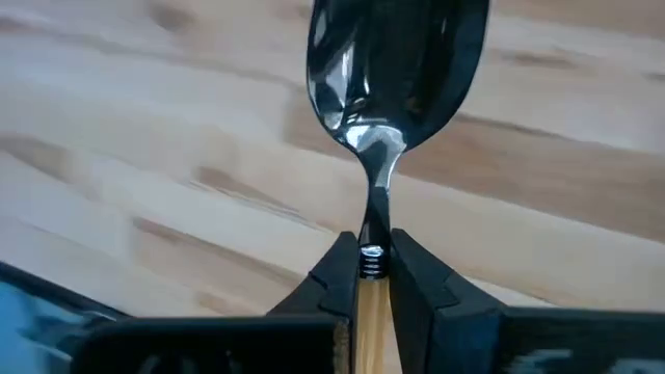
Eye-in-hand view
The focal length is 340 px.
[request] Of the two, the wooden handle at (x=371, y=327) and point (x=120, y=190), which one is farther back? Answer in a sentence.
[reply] I'd go with point (x=120, y=190).
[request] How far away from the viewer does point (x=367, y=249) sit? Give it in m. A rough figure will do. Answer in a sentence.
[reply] It's about 0.10 m away.
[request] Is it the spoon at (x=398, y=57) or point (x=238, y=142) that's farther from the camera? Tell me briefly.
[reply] Probably point (x=238, y=142).
